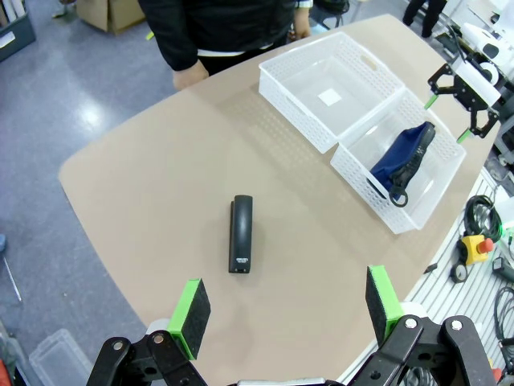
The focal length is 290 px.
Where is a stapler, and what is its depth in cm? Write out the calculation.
Position in the image: (240, 234)
Endpoints: (239, 273), (241, 195)
Span in pixels = sqrt((241 - 239)**2 + (273 - 195)**2) = 78 px
Physical span ~ 11.6 cm
Depth = focal length * physical span / span in pixels = 290 * 11.6 / 78 = 43.1 cm
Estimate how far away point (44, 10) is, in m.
1.93
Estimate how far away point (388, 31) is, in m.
0.82
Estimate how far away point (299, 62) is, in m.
0.61
